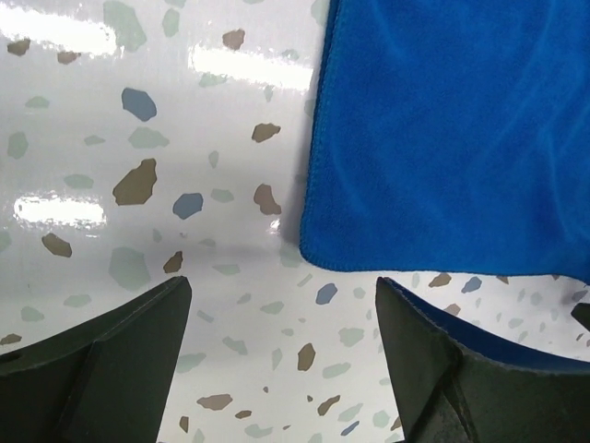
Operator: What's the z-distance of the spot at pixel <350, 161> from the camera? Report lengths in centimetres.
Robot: 20.0 cm
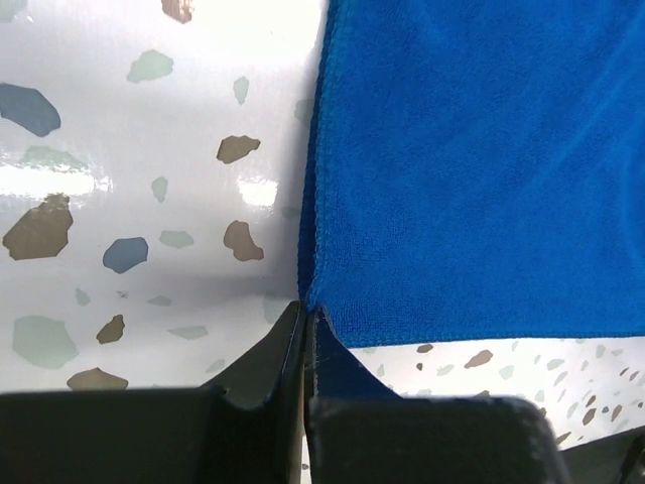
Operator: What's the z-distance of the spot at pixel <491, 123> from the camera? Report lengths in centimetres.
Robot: 16.7 cm
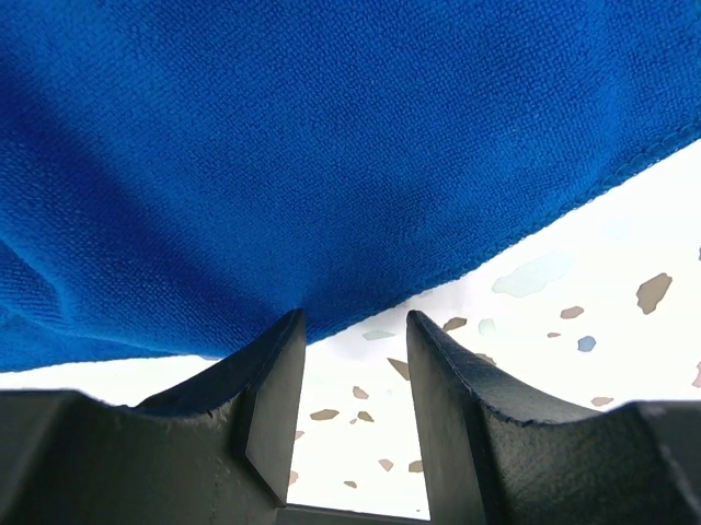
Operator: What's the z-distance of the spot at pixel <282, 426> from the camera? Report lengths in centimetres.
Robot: 10.5 cm
